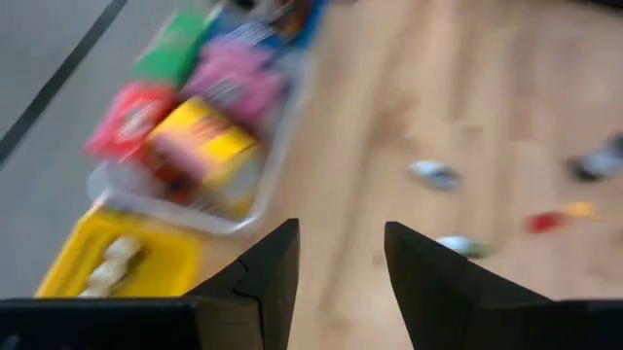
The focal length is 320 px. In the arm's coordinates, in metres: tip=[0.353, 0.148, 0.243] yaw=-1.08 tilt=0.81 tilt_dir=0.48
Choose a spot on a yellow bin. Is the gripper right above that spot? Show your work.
Yellow bin: at (127, 267)
Spot straight below the gripper: (324, 299)
Offset right in the picture ≈ -0.194 m
Offset up in the picture ≈ 0.028 m
Picture right, in the arm's axes = (cos(yaw), sin(yaw)) = (cos(-1.08), sin(-1.08)) = (0.471, -0.882)
Picture up, in the arm's axes = (-sin(yaw), cos(yaw)) = (0.882, 0.471)
Move = offset right · picture right + offset up · picture up = -0.194 · (0.471, -0.882) + 0.028 · (0.882, 0.471) = (-0.067, 0.184) m
Target = tip + move = (0.353, 0.148) + (-0.067, 0.184) = (0.286, 0.332) m
Length of the move = √((-0.067)² + 0.184²) = 0.196 m
Lined up (within 0.02 m)? 0.196 ≥ 0.02, so no
